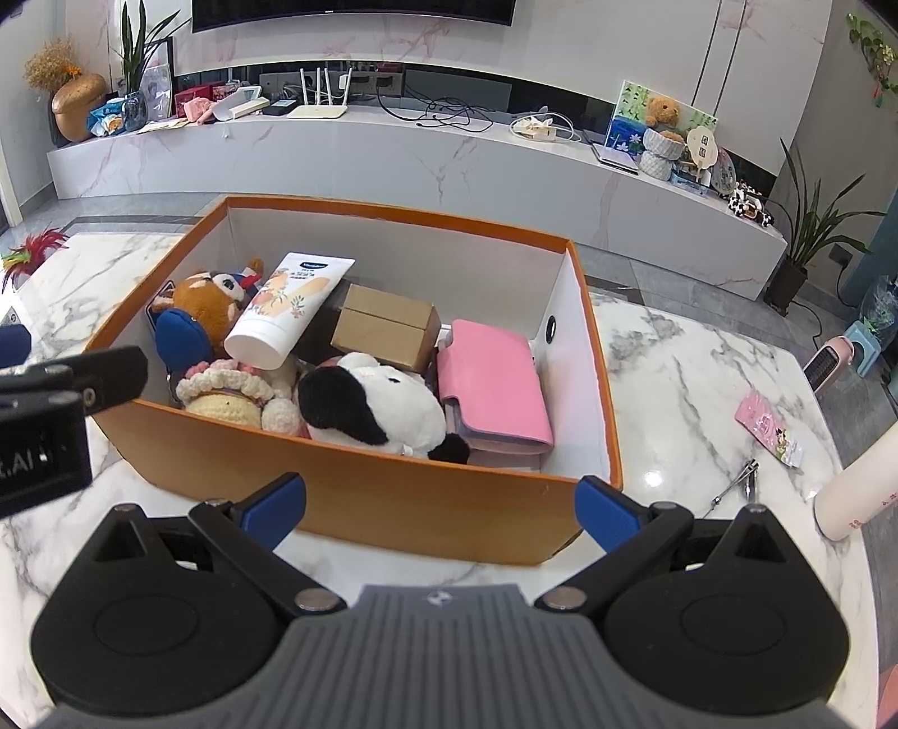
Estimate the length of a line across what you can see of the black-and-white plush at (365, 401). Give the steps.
Physical size ≈ 8.3 cm
Edges: (296, 390), (444, 415)
Size in the image = sqrt((444 - 296)^2 + (415 - 390)^2) = 150 px
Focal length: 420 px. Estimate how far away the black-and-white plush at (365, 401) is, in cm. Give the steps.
Distance from the camera = focal length * physical size / size in the image = 420 * 8.3 / 150 = 23.2 cm
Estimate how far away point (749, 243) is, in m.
1.19
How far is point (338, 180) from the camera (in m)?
1.32
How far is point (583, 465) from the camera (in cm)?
21.7
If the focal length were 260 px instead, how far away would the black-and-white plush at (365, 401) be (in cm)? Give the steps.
Distance from the camera = focal length * physical size / size in the image = 260 * 8.3 / 150 = 14.4 cm
